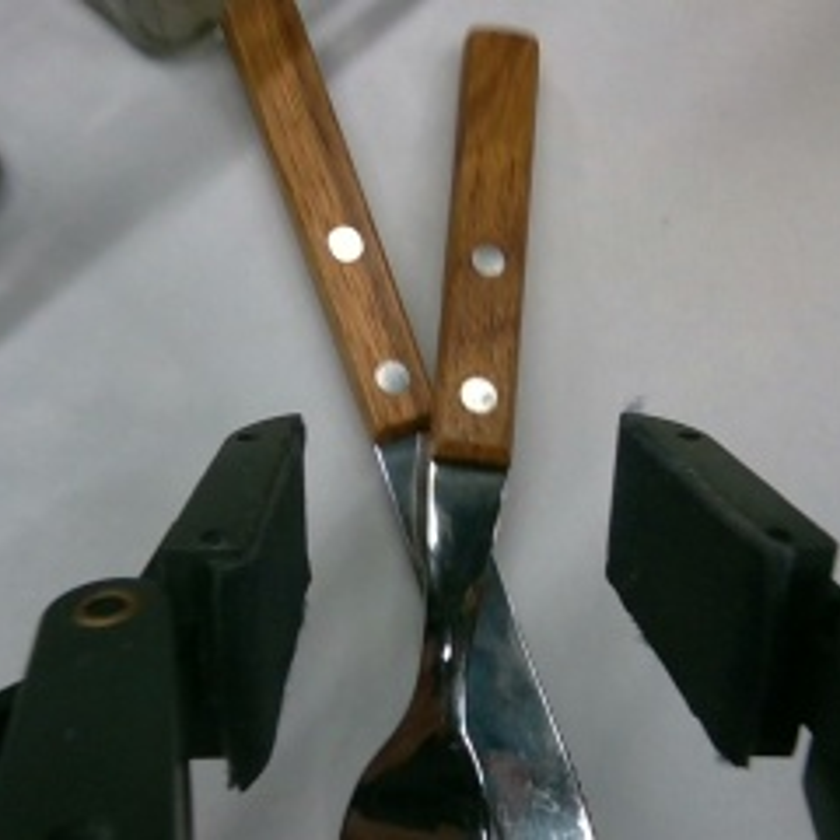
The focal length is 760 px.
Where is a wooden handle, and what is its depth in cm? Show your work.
Location: (341, 236)
Edges: (294, 227), (363, 202)
Span in the image = √((363 − 294)² + (227 − 202)²) = 73 px
Physical span ≈ 1.4 cm
Distance = focal length × physical span ÷ span in the image = 760 × 1.4 ÷ 73 = 14.6 cm
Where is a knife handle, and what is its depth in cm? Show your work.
Location: (488, 183)
Edges: (450, 245), (523, 251)
Span in the image = √((523 − 450)² + (251 − 245)²) = 73 px
Physical span ≈ 1.3 cm
Distance = focal length × physical span ÷ span in the image = 760 × 1.3 ÷ 73 = 13.5 cm
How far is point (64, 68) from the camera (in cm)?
15.8
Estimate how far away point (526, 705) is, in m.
0.12
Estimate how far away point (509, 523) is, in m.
0.14
